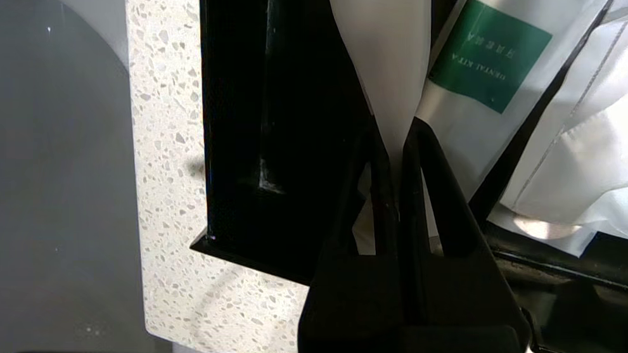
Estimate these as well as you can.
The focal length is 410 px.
the green label located at (493, 47)_width: 0.027 m.
